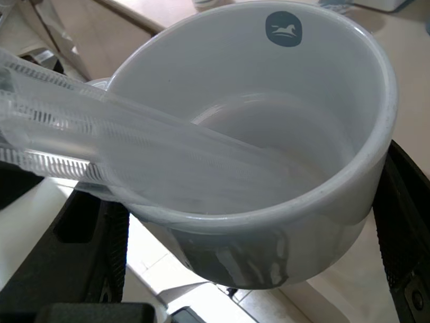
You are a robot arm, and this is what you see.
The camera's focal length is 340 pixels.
Question: Find the depth of the cup at (261, 140). Answer in centimeters.
Answer: 13.4 centimetres.

Question: When you look at this photo, can you tell me which of the two, the point at (258, 95) or the point at (365, 17), is positioned farther away from the camera that took it?
Answer: The point at (365, 17).

Question: What depth does the camera see the point at (134, 6) at? Answer in centimeters.
Answer: 78.0 centimetres.

Question: farther from camera: the point at (164, 6) than the point at (235, 81)?
Answer: Yes.

Question: Please give distance of the cup at (261, 140) from the point at (235, 81). Answer in centimeters.
Answer: 2.5 centimetres.

Question: What is the depth value of the point at (242, 132)? Answer in centimeters.
Answer: 13.3 centimetres.

